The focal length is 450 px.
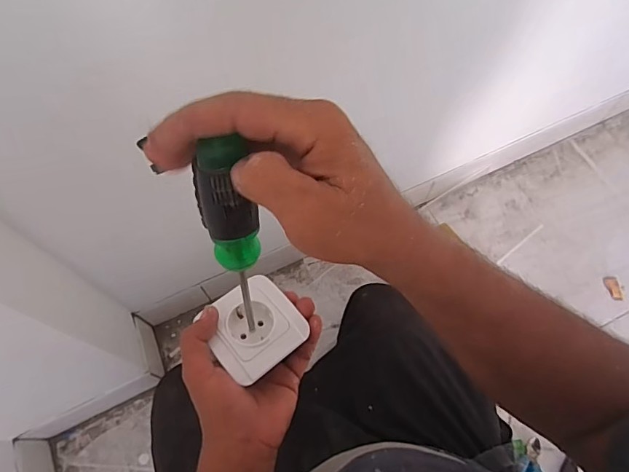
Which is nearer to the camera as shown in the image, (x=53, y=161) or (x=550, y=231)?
(x=53, y=161)

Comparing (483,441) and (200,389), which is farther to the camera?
(483,441)

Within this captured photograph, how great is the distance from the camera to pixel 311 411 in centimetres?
65.1

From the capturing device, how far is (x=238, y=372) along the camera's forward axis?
36.9 cm

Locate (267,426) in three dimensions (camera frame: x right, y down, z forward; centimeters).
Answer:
(-3.8, 15.4, 36.3)

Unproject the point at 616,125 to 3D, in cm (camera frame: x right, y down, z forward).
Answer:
(73.3, -26.7, 108.7)

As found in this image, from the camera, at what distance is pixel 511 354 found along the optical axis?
279 millimetres

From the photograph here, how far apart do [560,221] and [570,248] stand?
0.199 feet

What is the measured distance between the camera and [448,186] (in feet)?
3.152

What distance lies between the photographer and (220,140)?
0.748 ft

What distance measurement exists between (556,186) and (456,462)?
0.795 meters

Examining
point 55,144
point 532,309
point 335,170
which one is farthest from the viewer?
point 55,144

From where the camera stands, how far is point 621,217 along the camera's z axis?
97.2 cm

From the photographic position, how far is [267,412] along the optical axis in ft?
1.208

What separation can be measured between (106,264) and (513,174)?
34.10 inches

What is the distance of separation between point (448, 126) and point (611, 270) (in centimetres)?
46.6

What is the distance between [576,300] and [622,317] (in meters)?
0.093

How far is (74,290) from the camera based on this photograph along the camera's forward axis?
58.4 cm

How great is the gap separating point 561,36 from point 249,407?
82.0cm

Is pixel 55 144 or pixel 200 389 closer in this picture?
pixel 200 389

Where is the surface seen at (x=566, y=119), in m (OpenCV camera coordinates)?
(0.558, -0.258, 0.995)

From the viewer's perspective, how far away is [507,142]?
3.144 feet

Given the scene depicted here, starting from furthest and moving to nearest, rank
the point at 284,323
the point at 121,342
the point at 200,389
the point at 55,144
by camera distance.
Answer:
1. the point at 121,342
2. the point at 55,144
3. the point at 284,323
4. the point at 200,389
